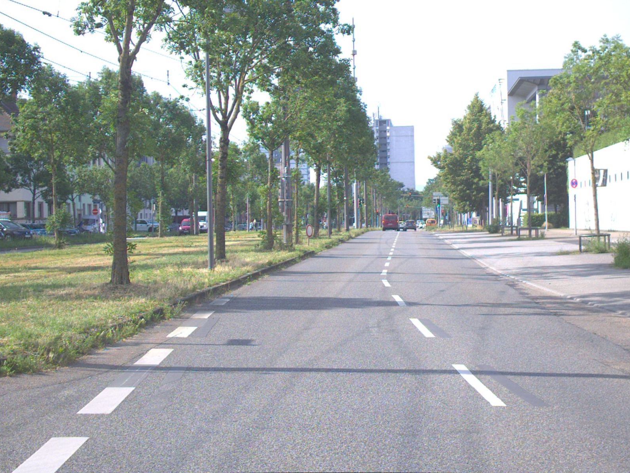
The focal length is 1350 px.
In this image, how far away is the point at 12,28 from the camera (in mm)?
50146

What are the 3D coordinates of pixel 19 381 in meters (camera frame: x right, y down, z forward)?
(-2.69, 1.31, 12.36)

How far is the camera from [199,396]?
471 inches

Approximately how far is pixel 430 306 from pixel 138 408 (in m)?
13.3

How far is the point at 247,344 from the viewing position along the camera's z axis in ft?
54.5

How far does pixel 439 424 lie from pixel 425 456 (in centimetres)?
132

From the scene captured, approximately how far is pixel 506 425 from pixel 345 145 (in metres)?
61.7

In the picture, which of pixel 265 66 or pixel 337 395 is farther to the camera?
pixel 265 66

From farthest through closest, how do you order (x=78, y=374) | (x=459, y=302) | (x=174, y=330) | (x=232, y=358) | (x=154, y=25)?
(x=459, y=302) → (x=154, y=25) → (x=174, y=330) → (x=232, y=358) → (x=78, y=374)

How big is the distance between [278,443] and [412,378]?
12.7 feet

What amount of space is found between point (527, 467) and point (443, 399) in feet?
10.0

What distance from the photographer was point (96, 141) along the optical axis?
6387 centimetres

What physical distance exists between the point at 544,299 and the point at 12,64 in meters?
28.5

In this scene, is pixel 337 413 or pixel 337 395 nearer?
pixel 337 413

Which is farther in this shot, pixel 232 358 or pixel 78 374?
pixel 232 358

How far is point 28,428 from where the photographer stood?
33.0ft

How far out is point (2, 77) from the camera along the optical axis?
49.2 m

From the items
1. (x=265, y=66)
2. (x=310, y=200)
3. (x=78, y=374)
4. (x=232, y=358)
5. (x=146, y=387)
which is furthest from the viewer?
(x=310, y=200)

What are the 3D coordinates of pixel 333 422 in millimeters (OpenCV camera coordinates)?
(142, 1423, 10386)

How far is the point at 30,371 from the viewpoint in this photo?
12.6 meters

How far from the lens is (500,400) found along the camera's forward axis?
11575 mm

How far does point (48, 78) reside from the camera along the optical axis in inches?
1990

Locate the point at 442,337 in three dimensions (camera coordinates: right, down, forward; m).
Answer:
(1.66, 1.31, 17.55)
